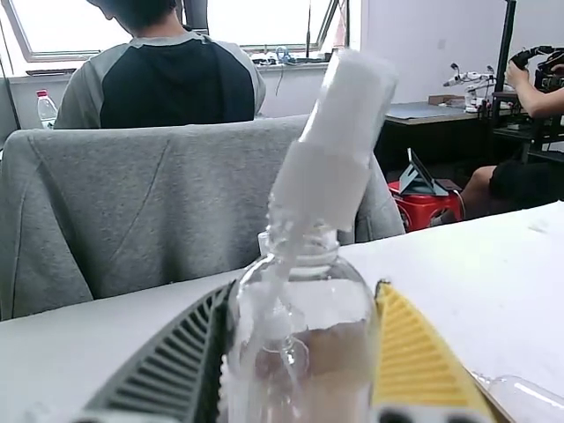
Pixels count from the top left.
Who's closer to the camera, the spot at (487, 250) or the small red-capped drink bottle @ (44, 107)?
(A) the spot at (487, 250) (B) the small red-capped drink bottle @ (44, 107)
A
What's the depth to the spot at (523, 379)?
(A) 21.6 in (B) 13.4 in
B
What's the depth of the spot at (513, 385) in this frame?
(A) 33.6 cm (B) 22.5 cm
A
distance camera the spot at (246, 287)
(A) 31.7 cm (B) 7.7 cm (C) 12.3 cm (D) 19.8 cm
C
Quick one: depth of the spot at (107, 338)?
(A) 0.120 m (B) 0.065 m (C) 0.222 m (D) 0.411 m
D
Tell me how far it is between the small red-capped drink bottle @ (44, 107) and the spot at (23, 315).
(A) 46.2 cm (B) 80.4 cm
B
